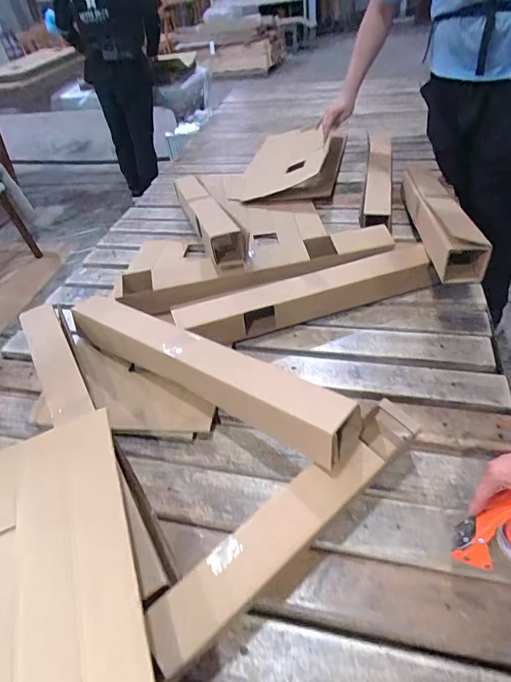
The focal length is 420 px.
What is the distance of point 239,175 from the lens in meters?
1.658

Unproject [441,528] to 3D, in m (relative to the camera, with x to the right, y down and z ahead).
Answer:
(0.284, 0.286, 0.631)

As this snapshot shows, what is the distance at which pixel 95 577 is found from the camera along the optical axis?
1.787ft

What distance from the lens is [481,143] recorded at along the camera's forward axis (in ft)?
3.792

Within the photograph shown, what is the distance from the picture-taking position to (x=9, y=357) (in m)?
0.997

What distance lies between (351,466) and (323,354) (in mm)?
331

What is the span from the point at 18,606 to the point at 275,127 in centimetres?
205.0

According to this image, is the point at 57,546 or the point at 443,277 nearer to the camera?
the point at 57,546

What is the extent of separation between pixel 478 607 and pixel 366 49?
143.5 centimetres

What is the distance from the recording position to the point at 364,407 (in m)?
0.793

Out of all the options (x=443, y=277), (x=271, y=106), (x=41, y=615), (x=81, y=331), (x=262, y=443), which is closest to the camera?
(x=41, y=615)

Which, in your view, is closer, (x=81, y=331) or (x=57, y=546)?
(x=57, y=546)

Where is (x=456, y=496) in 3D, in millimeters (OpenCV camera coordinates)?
(321, 249, 663)

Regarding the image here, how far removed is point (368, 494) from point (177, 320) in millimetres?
538

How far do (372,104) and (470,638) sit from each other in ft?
6.504

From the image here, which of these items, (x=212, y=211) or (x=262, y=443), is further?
(x=212, y=211)

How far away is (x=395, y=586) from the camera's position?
586mm

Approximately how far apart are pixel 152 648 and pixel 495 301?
1.457 m

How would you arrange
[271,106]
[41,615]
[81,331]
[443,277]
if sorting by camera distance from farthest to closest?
[271,106] > [81,331] > [443,277] > [41,615]

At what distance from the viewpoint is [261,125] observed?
2.015 metres

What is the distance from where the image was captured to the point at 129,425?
80.3 cm

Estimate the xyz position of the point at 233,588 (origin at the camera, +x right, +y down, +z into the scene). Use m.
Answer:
(-0.028, 0.321, 0.539)

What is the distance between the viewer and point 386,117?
1787 millimetres
